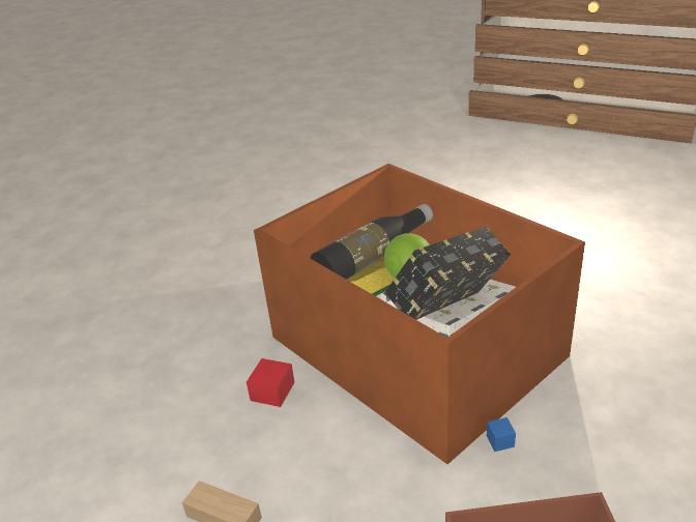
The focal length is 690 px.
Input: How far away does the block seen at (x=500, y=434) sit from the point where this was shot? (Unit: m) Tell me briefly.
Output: 0.951 meters.
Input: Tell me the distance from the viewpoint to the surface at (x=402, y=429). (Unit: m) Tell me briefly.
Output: About 1.006 meters from the camera.
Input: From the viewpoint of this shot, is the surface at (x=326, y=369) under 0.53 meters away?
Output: no
